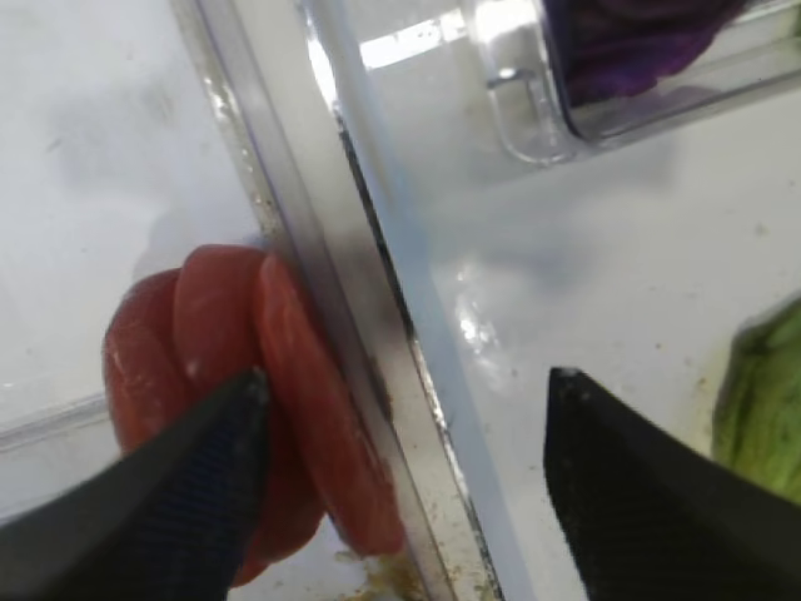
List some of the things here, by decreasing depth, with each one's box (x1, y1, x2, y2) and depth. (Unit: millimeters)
green leafy vegetable: [713, 300, 801, 505], 179 mm
clear plastic container: [463, 0, 801, 165], 171 mm
purple cabbage: [546, 0, 746, 105], 162 mm
red sausage: [174, 245, 324, 583], 143 mm
red sausage: [255, 255, 404, 556], 138 mm
red sausage: [103, 269, 191, 452], 137 mm

